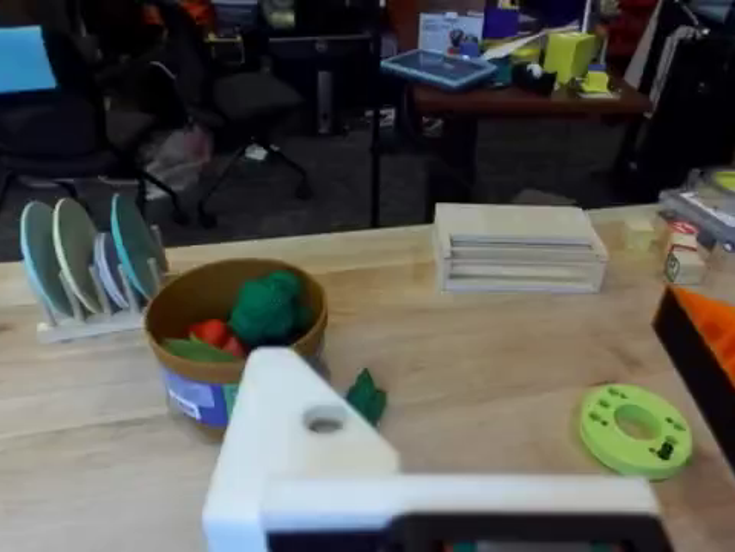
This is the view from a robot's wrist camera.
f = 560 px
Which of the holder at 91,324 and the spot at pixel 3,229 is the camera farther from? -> spot at pixel 3,229
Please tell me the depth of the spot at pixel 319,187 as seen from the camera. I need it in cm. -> 281.1
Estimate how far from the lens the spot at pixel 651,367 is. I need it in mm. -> 530
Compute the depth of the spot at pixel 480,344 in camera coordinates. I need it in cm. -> 55.7
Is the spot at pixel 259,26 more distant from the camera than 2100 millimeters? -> yep
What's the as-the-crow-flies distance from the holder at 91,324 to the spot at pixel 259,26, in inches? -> 126.2
